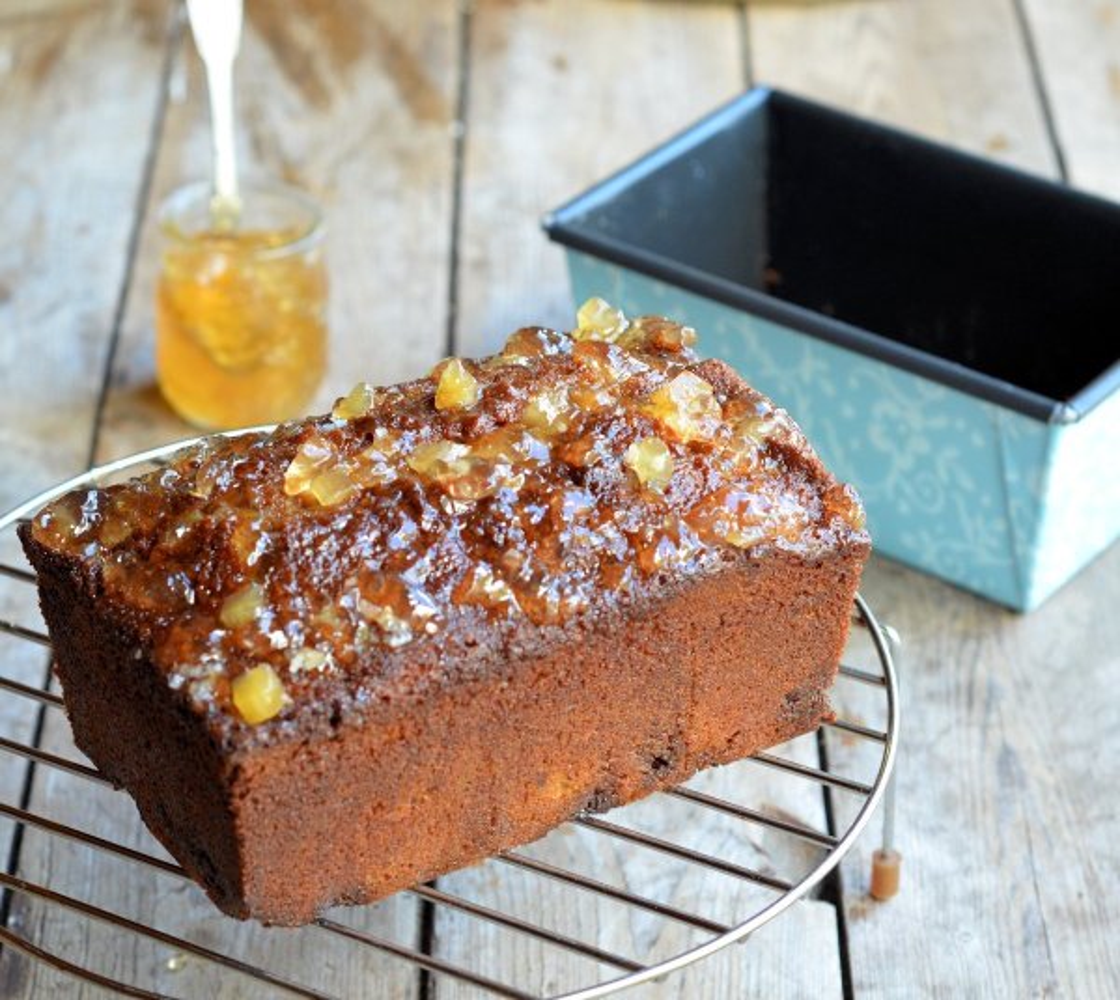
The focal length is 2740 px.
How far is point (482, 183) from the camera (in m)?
1.137
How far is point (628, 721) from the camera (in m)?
0.739
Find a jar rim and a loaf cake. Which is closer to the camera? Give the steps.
Jar rim: at (247, 189), depth ≈ 100.6 cm
Loaf cake: at (448, 614), depth ≈ 69.6 cm
Depths: 69.6 < 100.6
Closer: loaf cake
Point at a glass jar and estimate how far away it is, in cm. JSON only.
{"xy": [241, 306], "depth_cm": 97.2}
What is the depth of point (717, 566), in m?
0.721
